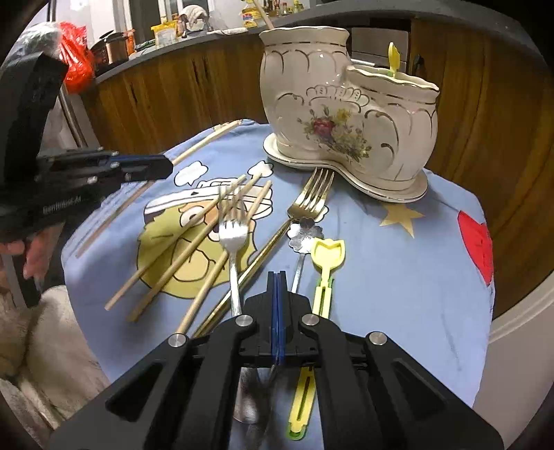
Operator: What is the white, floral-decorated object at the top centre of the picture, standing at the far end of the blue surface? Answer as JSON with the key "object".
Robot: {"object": "ceramic utensil holder"}
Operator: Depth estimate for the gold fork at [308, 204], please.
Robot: roughly 7.6 in
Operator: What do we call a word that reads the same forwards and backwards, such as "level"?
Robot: A word that reads the same in both directions is called a palindrome.
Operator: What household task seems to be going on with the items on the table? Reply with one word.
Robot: Sorting
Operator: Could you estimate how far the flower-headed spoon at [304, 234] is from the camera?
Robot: roughly 6.5 in
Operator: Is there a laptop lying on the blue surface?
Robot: No, there isn't.
